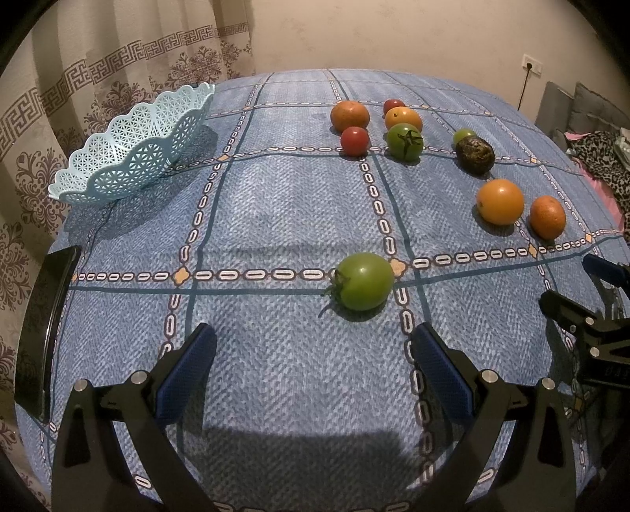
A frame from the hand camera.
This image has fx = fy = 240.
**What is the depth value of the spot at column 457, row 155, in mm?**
191 mm

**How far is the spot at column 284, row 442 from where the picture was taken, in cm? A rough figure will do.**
8 cm

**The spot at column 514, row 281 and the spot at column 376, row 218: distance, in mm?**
108 mm

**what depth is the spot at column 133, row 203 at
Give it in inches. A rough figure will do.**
7 in

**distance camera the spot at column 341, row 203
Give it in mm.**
165 mm

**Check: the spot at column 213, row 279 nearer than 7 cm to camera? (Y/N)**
N

